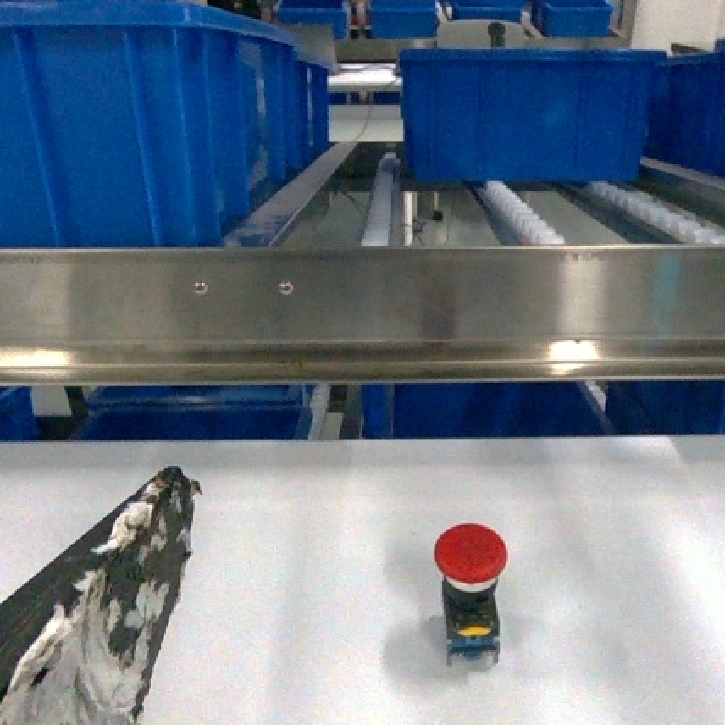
Prompt: Along the approach axis, how far is the red button at (470, 585) ahead of the jaws?
(A) 9.4in
(B) 6.3in
(C) 13.9in
(D) 20.7in
Response: B

Prompt: Relative to the claw's center line in the wrist camera, how far up or down is the red button at (470, 585)?
(A) 8.6in up
(B) 8.6in down
Response: B

